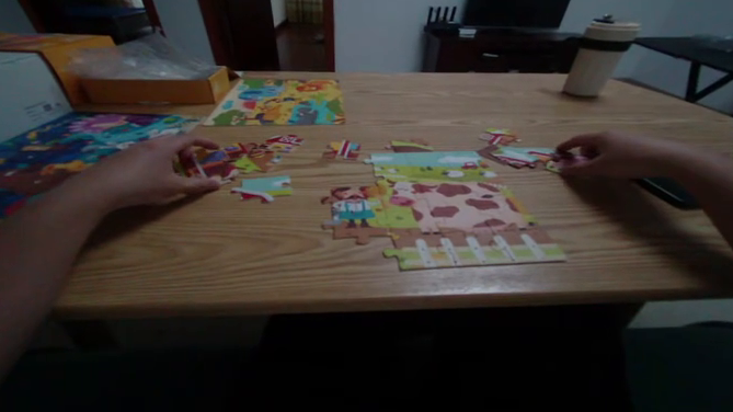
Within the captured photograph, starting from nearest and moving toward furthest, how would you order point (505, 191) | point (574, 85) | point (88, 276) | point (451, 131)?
point (88, 276) → point (505, 191) → point (451, 131) → point (574, 85)

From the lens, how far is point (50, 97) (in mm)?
514

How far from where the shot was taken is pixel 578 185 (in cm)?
43.2

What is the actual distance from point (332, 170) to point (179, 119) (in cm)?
31.7

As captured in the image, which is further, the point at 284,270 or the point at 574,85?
the point at 574,85

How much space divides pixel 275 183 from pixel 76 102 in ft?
1.542

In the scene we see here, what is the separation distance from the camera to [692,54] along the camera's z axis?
57.64 inches

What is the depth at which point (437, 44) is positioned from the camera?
89.61 inches

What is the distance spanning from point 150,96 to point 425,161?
52.6cm

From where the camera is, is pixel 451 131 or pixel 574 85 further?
pixel 574 85

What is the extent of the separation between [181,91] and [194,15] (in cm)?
229.6

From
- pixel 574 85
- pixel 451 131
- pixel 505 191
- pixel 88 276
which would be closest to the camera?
pixel 88 276

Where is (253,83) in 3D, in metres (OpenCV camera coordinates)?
(-0.255, -0.365, 0.726)

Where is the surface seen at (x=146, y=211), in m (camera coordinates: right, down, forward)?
(-0.230, 0.006, 0.368)

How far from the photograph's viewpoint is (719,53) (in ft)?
4.763

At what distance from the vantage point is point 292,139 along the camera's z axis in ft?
1.651

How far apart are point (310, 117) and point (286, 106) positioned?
0.077 metres

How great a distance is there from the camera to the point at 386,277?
0.310m

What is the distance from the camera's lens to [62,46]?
1.768 ft

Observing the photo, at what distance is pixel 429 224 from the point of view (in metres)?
0.363

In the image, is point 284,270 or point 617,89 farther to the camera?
point 617,89

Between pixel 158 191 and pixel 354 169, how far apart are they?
0.220 m

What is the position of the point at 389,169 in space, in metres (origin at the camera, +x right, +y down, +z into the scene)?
(0.030, -0.064, 0.445)
